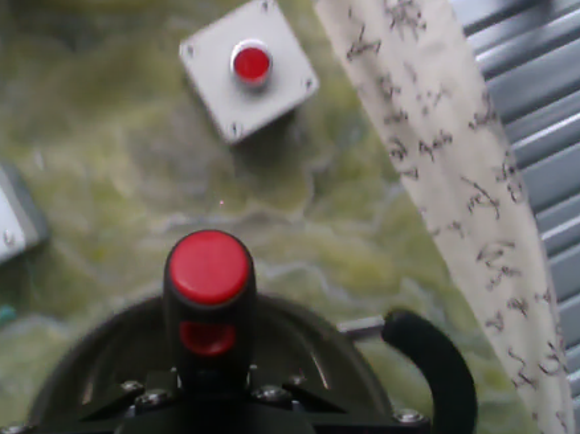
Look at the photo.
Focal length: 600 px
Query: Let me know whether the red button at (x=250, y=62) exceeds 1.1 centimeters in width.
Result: yes
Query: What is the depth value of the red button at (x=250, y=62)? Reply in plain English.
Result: I'd say 39.8 centimeters.
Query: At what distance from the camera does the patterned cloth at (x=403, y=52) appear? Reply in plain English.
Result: About 48.8 centimeters from the camera.
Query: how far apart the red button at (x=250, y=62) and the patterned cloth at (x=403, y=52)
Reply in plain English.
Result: It comes to 16.0 centimeters.
